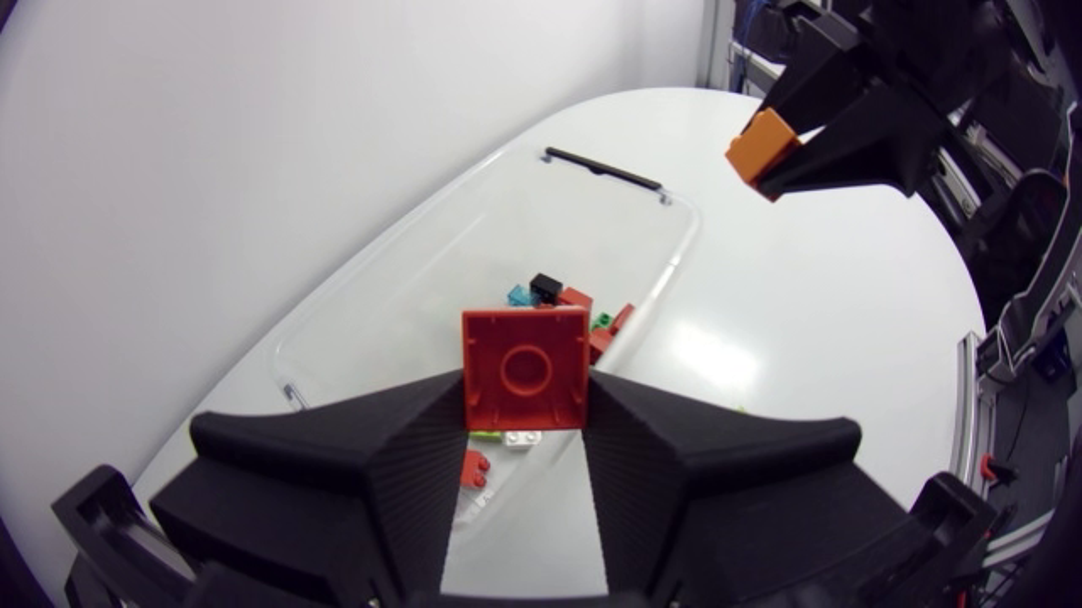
**Question:** What's the minimum gripper opening that fits around the red brick? Give it in inches.
**Answer:** 1.2

**Question:** So which is further, the red brick or the container?
**Answer:** container

